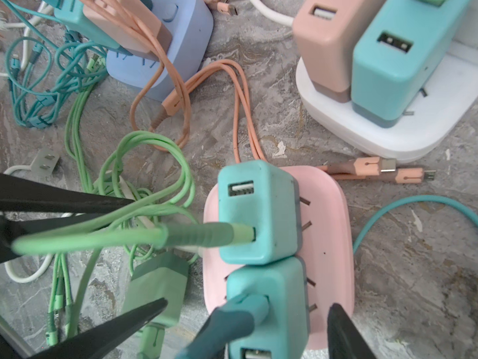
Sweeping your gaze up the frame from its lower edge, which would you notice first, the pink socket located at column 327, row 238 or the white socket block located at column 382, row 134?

The pink socket.

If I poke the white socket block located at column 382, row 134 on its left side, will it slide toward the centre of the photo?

No.

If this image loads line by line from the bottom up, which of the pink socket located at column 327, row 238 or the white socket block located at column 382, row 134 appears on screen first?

The pink socket.

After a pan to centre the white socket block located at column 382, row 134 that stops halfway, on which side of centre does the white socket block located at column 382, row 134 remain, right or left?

Right.

